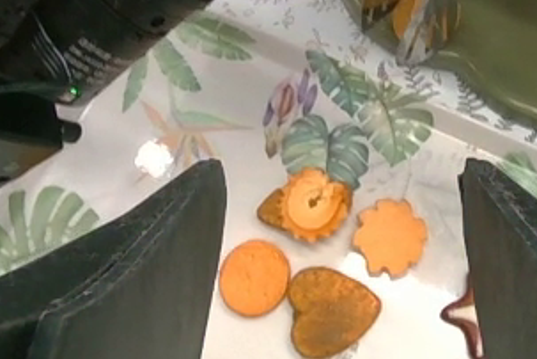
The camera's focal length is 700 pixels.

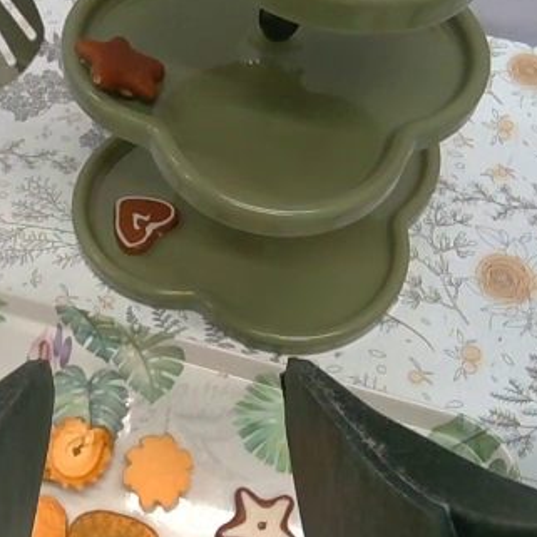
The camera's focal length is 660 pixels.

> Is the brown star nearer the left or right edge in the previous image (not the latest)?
right
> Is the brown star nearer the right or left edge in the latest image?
left
